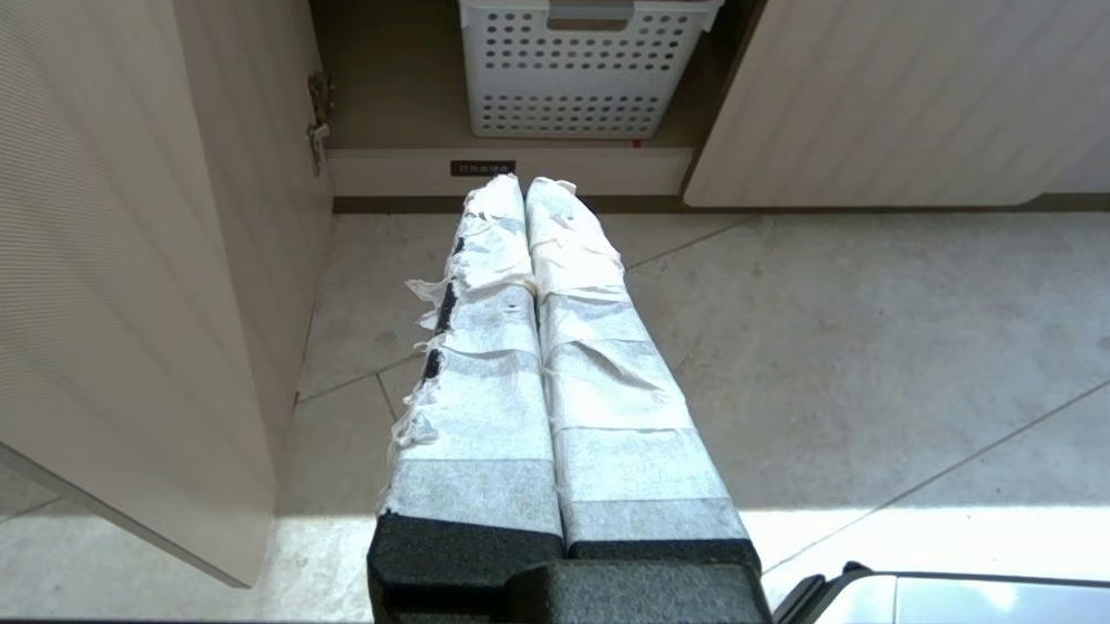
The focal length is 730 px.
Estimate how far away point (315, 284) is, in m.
0.764
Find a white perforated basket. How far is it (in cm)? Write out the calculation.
Location: (574, 62)
Edges: (463, 43), (717, 9)
Span in pixels = √((717 − 463)² + (43 − 9)²) = 256 px
Actual span ≈ 24.8 cm
Distance = focal length × actual span / span in pixels = 730 × 24.8 / 256 = 70.7 cm
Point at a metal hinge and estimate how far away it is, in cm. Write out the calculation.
Location: (320, 81)
Edges: (319, 175), (321, 71)
Span in pixels = √((321 − 319)² + (175 − 71)²) = 104 px
Actual span ≈ 10.9 cm
Distance = focal length × actual span / span in pixels = 730 × 10.9 / 104 = 76.5 cm
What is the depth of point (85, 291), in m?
0.308
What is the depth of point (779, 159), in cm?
77.2
